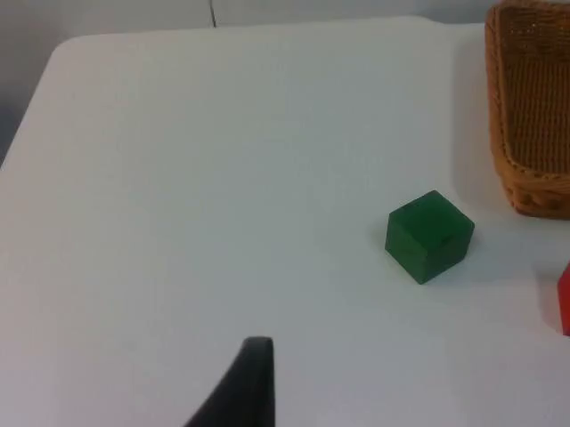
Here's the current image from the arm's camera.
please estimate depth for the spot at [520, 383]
Approximately 40.5 centimeters.
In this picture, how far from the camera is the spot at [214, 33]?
73.1 centimeters.
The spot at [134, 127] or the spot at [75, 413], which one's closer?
Pretty sure it's the spot at [75, 413].
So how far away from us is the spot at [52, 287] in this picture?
That's 47.9 centimeters.
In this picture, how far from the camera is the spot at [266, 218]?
It's about 52.1 centimeters away.
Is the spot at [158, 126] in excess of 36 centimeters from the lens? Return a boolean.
true
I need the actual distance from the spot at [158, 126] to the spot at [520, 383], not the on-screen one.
44.1 centimeters
